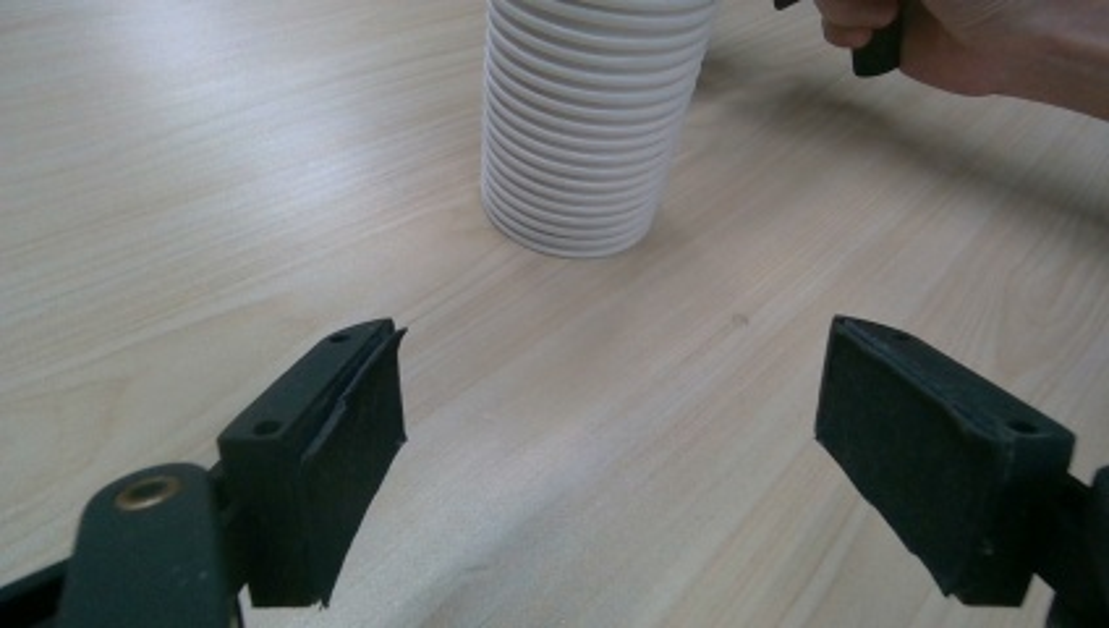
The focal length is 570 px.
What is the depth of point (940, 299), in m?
0.230
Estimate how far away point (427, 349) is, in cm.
18.3
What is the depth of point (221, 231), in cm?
20.5
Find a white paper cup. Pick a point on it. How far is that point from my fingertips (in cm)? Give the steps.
Where the fingertips would meet: pixel (603, 352), depth ≈ 11.4 cm
White paper cup: pixel (589, 58), depth ≈ 16.1 cm
Ahead = object depth - fingertip depth = 16.1 - 11.4 = 4.7 cm
Right of the fingertips ≈ 0.0 cm
Down from the fingertips ≈ -8.0 cm
Straight-line distance = sqrt(ahead^2 + right^2 + down^2) = sqrt(4.7^2 + 0.0^2 + (-8.0)^2) = 9.3 cm
